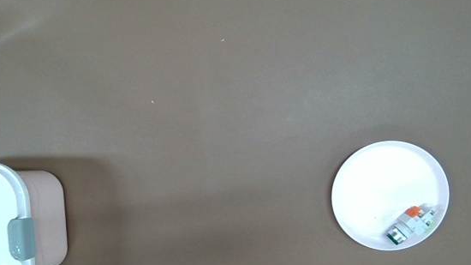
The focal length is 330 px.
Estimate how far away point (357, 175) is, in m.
0.564
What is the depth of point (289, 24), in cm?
56.0
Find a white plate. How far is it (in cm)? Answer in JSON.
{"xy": [390, 177], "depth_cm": 55.5}
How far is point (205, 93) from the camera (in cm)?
59.6
